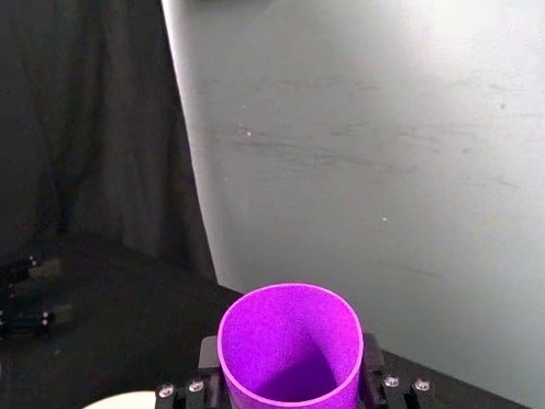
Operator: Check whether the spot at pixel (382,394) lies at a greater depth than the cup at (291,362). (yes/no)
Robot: no
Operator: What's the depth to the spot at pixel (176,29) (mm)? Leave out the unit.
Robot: 984
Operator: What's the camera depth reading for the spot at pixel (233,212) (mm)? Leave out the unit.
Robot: 1046
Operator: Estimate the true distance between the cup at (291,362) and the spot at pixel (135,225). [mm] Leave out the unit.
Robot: 911
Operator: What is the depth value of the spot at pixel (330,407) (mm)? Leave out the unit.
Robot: 136
